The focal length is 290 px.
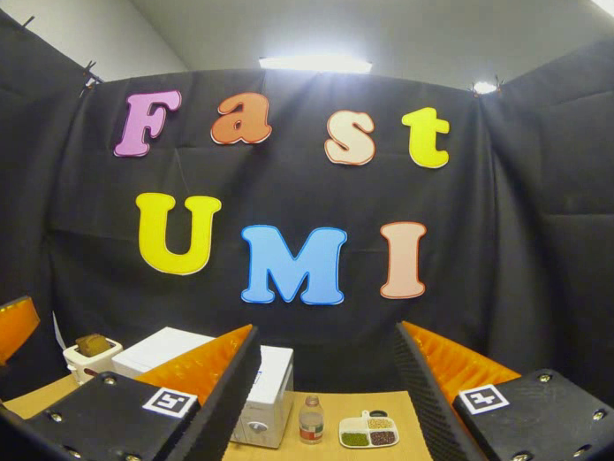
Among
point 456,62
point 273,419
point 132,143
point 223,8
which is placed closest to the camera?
point 273,419

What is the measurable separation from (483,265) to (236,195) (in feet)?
3.015

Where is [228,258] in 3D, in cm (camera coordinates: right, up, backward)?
(-25.8, -10.7, -90.3)

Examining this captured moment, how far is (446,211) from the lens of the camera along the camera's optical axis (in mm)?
947

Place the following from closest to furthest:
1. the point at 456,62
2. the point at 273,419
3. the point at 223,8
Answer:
the point at 273,419, the point at 223,8, the point at 456,62

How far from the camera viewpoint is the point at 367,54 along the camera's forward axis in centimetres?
204.3

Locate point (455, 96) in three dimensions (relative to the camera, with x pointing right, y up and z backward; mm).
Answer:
(672, 687, -1025)

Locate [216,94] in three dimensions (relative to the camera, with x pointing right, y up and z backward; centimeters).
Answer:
(-36.3, 58.8, -94.0)

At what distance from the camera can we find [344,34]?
1.794 m

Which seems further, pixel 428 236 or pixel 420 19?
pixel 420 19

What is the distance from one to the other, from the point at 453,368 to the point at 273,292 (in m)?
0.843

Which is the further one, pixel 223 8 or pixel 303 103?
pixel 223 8

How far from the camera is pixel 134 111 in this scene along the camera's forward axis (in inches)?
34.05

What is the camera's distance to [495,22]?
120.0 cm

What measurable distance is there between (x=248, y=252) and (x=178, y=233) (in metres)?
0.251

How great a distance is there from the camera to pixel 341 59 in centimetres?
217.8

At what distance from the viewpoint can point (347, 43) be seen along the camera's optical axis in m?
1.916

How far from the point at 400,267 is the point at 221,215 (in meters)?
0.633

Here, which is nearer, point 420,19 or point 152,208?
point 152,208

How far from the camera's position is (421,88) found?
1029mm

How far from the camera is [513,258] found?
76.5cm

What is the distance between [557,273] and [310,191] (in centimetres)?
85.4

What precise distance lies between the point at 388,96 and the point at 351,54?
158.5 cm
